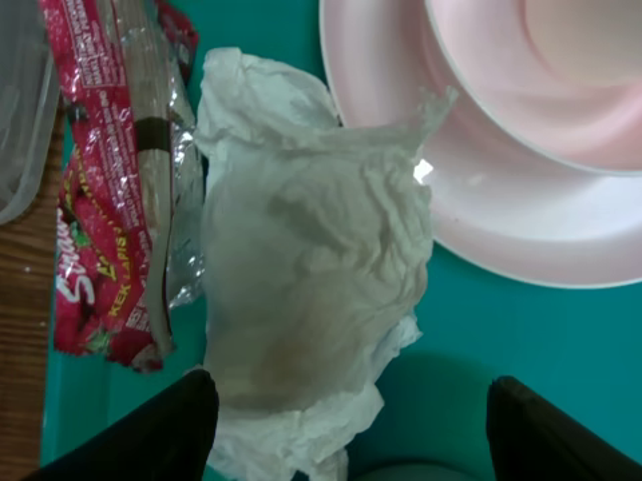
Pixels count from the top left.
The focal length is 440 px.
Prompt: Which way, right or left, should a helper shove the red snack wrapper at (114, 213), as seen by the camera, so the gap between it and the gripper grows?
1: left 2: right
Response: 1

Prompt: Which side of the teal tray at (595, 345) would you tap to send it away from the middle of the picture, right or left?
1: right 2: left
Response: 2

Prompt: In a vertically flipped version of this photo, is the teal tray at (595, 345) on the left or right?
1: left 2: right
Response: 2

